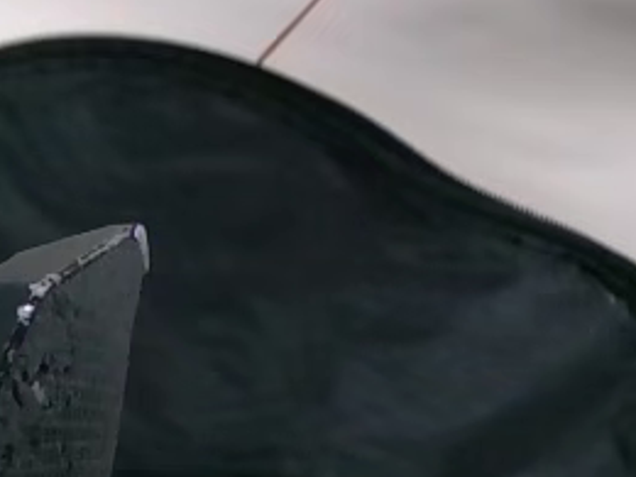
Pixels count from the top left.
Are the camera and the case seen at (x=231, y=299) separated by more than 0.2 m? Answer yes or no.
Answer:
Yes.
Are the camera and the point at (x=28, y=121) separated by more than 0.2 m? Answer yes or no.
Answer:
Yes.
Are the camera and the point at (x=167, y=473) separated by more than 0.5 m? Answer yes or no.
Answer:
No.
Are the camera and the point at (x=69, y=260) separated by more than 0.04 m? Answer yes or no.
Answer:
Yes.
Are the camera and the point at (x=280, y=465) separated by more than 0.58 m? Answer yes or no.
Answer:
No.
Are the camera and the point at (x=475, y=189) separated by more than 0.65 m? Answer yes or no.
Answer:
No.
